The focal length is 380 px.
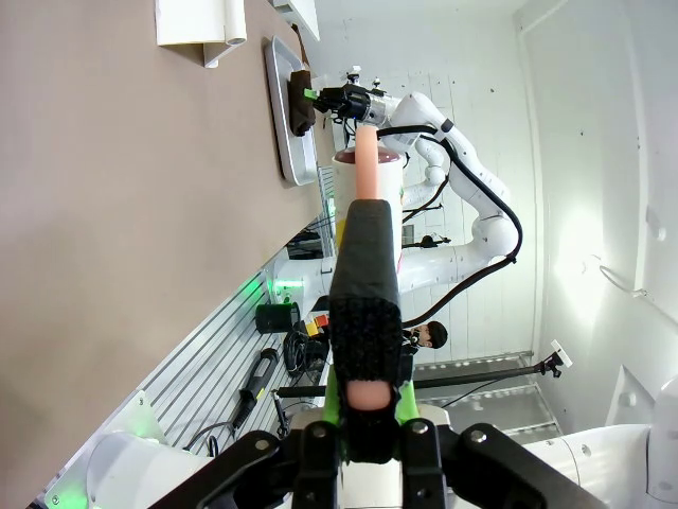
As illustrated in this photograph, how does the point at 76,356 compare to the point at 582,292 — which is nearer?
the point at 76,356

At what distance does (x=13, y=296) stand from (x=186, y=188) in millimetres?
272

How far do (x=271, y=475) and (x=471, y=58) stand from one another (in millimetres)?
4305

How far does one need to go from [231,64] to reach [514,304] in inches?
167.82

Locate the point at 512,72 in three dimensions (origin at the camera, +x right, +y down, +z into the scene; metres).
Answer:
(1.838, -1.988, 3.468)

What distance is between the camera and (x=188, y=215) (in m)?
0.434

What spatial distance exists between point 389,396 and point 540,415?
4233 mm

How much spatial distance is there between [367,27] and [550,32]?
191.3 cm

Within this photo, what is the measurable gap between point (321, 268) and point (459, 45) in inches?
140.02

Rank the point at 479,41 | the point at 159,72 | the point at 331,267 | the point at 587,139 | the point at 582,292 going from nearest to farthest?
the point at 159,72, the point at 331,267, the point at 587,139, the point at 582,292, the point at 479,41

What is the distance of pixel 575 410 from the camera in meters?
2.980

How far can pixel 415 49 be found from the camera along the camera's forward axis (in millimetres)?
3600

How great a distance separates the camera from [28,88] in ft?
0.630

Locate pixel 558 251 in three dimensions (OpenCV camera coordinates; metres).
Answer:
(2.192, -0.082, 3.414)

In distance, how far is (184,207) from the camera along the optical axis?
426 millimetres

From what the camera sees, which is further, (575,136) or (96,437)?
(575,136)

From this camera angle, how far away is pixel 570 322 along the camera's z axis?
126.62 inches

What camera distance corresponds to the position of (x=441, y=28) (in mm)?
3472

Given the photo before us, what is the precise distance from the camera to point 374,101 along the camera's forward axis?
0.993 m

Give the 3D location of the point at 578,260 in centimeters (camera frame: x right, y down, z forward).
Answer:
(215.9, 0.2, 300.4)

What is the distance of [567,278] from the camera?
3250mm

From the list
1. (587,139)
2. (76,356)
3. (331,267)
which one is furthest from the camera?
(587,139)

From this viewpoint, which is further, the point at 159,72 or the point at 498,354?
the point at 498,354
